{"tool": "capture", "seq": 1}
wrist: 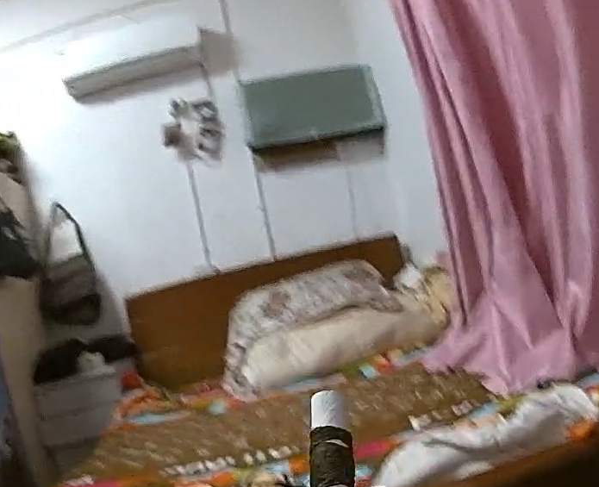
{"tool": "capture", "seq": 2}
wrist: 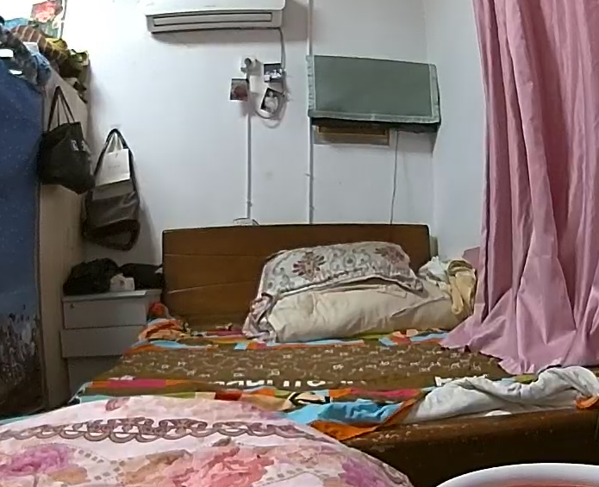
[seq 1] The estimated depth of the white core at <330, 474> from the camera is 0.4 ft.
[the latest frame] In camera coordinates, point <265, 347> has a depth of 6.3 ft.
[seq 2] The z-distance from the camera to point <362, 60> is 9.5 ft.
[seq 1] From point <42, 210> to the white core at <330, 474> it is 9.5 ft.
